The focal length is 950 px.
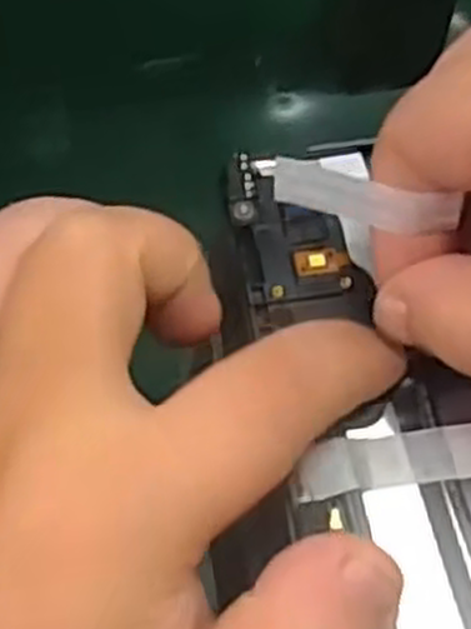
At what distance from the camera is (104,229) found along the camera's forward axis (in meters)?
0.169

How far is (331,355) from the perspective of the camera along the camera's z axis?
17.2 cm

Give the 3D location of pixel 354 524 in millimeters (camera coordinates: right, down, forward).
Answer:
(21, 36, 179)

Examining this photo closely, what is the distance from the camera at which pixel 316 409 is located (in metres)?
0.167

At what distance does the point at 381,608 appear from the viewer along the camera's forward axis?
15.9 centimetres

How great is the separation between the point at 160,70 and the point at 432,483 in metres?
0.253

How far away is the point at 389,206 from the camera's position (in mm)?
175

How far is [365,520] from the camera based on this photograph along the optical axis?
17.9 centimetres

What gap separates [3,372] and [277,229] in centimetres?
7.1

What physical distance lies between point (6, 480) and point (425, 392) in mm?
80

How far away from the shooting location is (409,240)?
0.178 meters

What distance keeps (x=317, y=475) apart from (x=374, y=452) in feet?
0.042

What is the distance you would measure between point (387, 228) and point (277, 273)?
3.3cm

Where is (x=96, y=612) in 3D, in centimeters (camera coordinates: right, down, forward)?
(-2.2, 4.6, 15.6)

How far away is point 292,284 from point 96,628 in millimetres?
79

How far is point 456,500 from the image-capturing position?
0.601 feet

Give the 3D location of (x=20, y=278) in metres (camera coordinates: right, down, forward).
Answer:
(-0.038, -0.006, 0.167)

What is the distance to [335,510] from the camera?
7.05 inches
